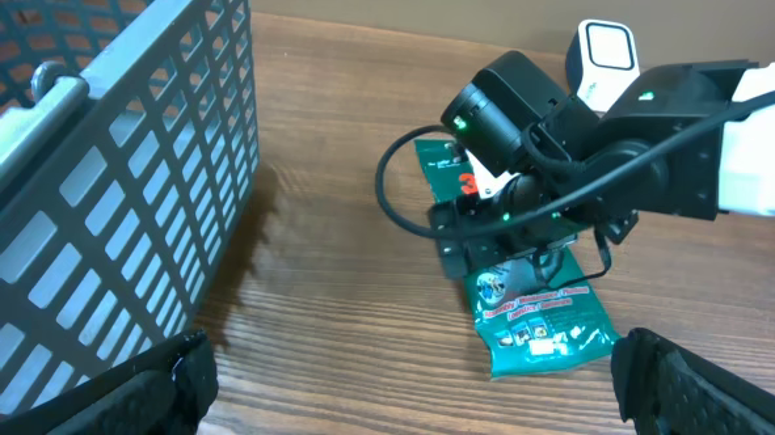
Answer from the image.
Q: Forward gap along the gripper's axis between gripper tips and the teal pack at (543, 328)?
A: 22.8 cm
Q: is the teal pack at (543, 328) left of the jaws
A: Nope
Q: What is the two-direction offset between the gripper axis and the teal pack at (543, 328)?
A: Right: 11.2 cm, then down: 20.5 cm
